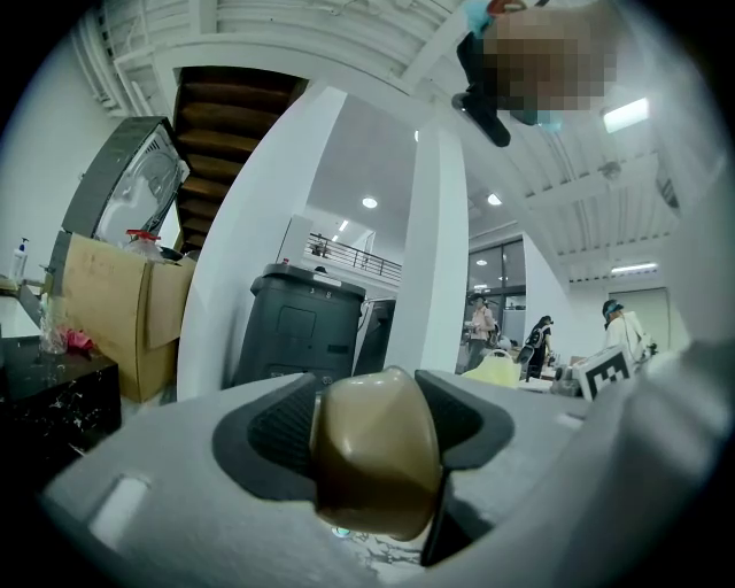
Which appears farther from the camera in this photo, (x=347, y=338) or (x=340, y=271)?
(x=340, y=271)

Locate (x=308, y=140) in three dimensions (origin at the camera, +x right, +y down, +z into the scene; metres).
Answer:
(-0.482, -1.229, 1.124)

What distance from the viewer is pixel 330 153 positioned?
353.3 cm

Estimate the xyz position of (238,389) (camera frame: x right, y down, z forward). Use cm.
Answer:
(-5.4, 4.2, 5.7)

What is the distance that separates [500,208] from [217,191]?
6.266 meters

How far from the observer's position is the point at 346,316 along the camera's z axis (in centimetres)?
85.5

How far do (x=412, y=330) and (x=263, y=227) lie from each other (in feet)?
3.386

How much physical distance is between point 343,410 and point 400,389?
0.029m

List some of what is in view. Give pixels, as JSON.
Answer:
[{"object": "bowl", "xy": [376, 454]}]

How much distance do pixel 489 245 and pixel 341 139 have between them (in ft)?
19.338

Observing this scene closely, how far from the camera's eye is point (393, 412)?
2.72 inches

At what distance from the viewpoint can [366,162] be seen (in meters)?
3.697

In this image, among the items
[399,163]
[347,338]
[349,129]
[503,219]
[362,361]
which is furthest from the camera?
[503,219]

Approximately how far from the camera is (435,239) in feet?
2.223

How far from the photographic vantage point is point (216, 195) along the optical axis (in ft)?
4.517

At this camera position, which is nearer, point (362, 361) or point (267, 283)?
point (267, 283)

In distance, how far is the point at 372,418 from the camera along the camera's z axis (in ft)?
0.223

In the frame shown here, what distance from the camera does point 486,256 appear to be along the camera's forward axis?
5.958 metres
